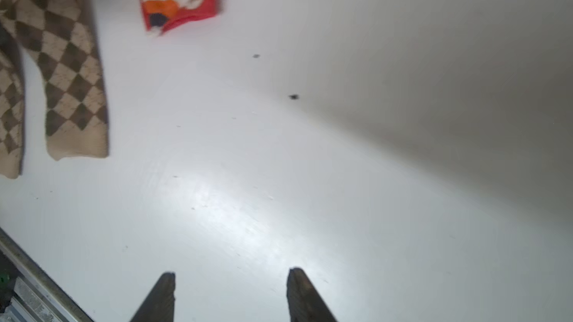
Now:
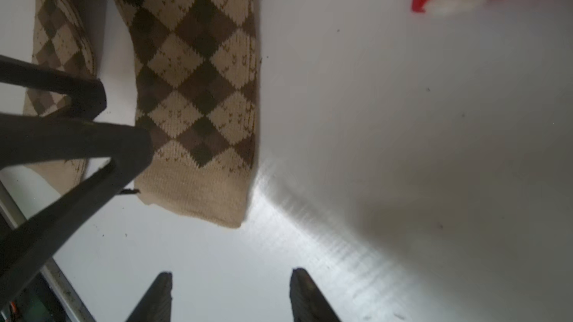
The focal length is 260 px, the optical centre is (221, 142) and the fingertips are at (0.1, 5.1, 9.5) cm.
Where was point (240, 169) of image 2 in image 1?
[99, 125]
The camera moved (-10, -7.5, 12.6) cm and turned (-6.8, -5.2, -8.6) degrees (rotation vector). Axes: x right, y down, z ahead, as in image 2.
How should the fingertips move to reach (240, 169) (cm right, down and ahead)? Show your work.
Match in image 1: (99, 125)
Lens distortion: small
Corrected for the turn = (99, 125) rotated by (6.8, 5.2, 8.6) degrees = (131, 79)
Shift in x = 131 - 240 = -109 px
Pixels from centre = 131 - 221 = -90 px
Depth = (focal length · move right - pixels from centre · move ahead) / shift = (260 · (-10) - (-90) · 12.6) / (-109) = (-2600 - (-1134)) / (-109) = -1466 / (-109) = 13.4 cm
Right of the camera = (x - centre x) · depth / focal length = (240 - 221) · 13.4 / 260 = 1.0 cm
Down from the camera = (y - centre y) · depth / focal length = (169 - 142) · 13.4 / 260 = 1.4 cm
From the fingertips = (right, down, depth) - fingertips = (1.0, 1.4, 13.4) - (0.1, 5.1, 9.5) = (0.9, -3.7, 3.9) cm
Is that point where the fingertips would close? no
